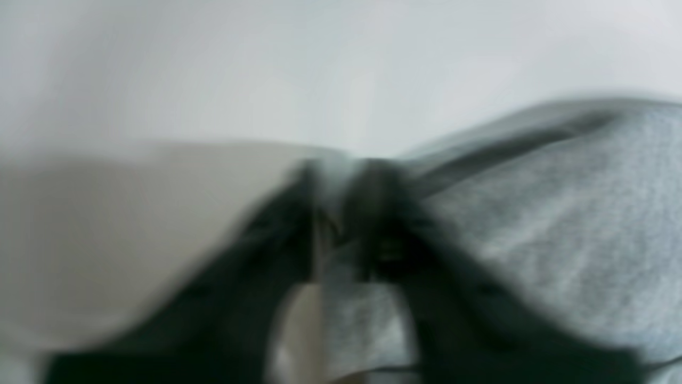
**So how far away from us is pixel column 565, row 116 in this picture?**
5.0 in

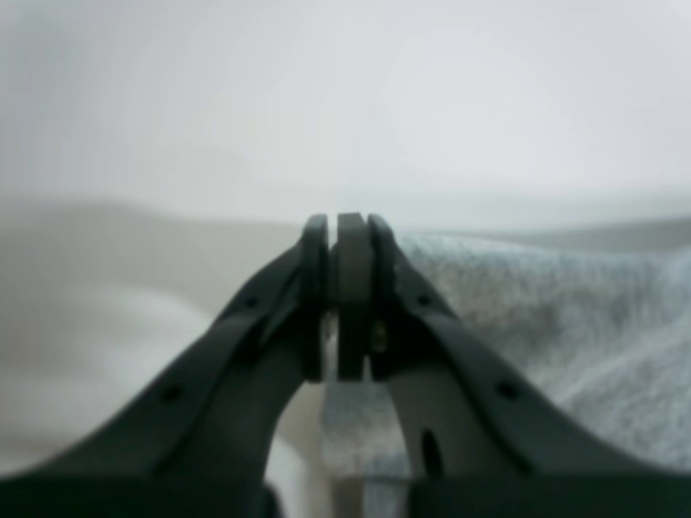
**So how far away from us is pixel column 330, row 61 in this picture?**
7.9 in

